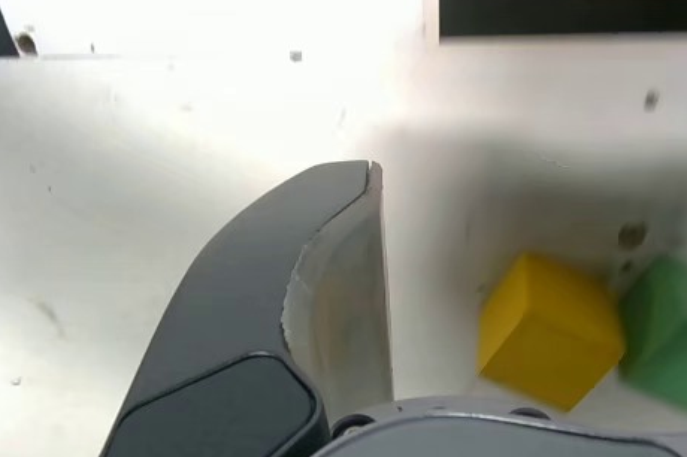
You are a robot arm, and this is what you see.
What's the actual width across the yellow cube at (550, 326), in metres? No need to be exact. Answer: Looks like 0.06 metres.
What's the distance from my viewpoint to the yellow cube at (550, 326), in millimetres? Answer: Roughly 210 millimetres from the viewpoint.
